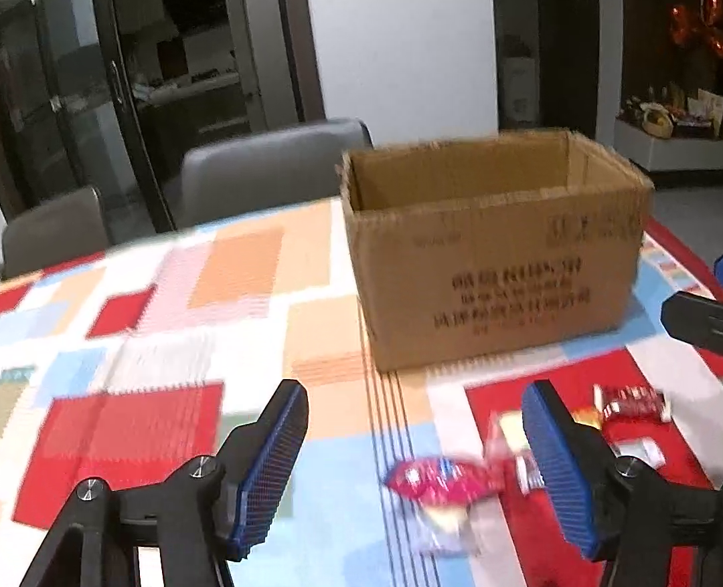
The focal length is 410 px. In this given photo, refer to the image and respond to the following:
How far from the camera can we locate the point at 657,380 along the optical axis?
0.278 metres

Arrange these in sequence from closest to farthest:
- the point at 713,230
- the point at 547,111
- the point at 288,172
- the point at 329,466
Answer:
the point at 329,466 < the point at 288,172 < the point at 713,230 < the point at 547,111

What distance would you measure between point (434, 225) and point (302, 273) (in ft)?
0.874

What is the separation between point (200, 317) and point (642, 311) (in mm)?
486

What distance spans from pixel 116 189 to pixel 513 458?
1.751m

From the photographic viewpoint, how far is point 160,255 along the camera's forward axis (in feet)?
2.004

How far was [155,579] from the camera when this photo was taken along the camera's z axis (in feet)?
0.724

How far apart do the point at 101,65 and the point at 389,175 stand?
1481 mm

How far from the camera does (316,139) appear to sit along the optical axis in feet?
2.228

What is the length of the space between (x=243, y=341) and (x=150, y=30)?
3758mm

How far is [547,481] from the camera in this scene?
0.295 feet

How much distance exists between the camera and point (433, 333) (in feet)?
1.037

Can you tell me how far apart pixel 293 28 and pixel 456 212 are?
118.0cm

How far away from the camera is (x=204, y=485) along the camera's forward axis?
2.91 inches

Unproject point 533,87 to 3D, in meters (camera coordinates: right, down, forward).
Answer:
(1.413, -1.748, 2.939)

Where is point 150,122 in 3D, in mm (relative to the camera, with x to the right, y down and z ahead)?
(-1816, -1402, 2925)

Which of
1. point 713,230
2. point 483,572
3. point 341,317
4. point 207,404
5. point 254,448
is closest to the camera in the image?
point 254,448

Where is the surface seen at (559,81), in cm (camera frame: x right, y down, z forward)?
(147.3, -163.5, 258.4)

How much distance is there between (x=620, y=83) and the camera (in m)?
1.831

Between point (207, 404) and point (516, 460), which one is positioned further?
point (207, 404)

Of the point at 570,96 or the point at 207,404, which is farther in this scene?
the point at 570,96

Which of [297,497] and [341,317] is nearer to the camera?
[297,497]

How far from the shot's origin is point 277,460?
0.094m
